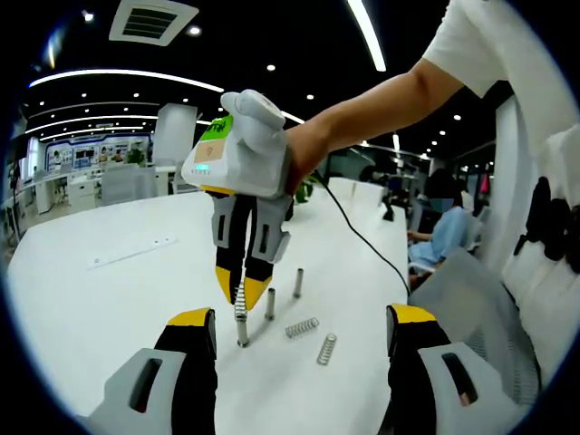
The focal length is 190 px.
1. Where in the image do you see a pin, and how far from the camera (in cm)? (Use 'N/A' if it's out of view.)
[243, 334], 20.8 centimeters
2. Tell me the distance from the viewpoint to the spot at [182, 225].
57.6 centimeters
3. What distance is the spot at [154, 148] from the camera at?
402.7 centimeters
